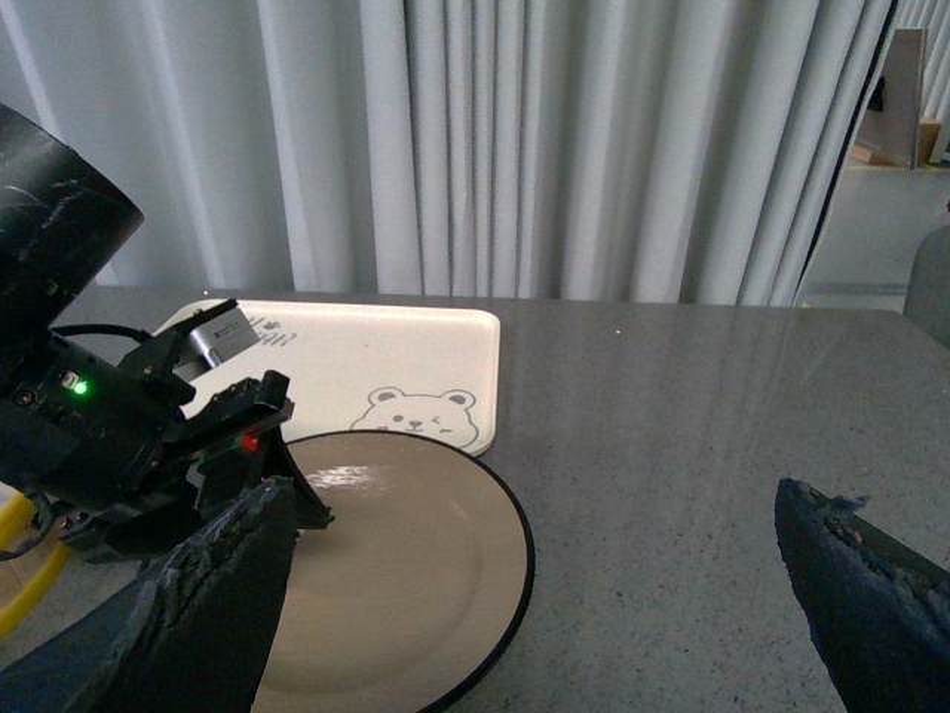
Is the plate at pixel (407, 594) left or right of the robot hand?
(A) right
(B) left
B
How far must the end effector move forward until its tips are level with the plate at pixel (407, 594)?
(A) 0.015 m
(B) 0.073 m
(C) 0.033 m
(D) 0.159 m
D
Looking through the gripper camera, what's the vertical distance between the gripper's aim line and the plate at pixel (407, 594)?
(A) up 0.226 m
(B) down 0.226 m
B
